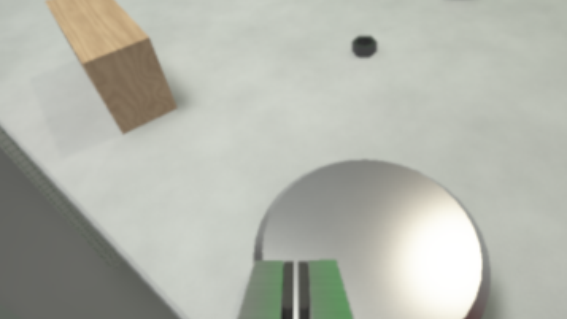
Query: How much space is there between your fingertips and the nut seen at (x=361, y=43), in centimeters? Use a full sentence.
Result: Measured from the fingertips, the nut seen at (x=361, y=43) is 23 centimeters away.
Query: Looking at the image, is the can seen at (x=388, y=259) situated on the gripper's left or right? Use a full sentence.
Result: The lateral correction needed for the can seen at (x=388, y=259) is to the right.
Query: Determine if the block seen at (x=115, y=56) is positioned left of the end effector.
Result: yes
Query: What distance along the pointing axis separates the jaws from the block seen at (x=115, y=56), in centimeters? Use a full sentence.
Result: The axial distance from the jaws to the block seen at (x=115, y=56) is 15 centimeters.
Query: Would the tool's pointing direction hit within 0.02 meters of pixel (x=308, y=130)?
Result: yes
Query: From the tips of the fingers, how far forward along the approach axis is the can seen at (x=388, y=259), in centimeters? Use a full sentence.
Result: The forward offset of the can seen at (x=388, y=259) from the gripper's fingertips along the gripper's axis is 4 centimeters.
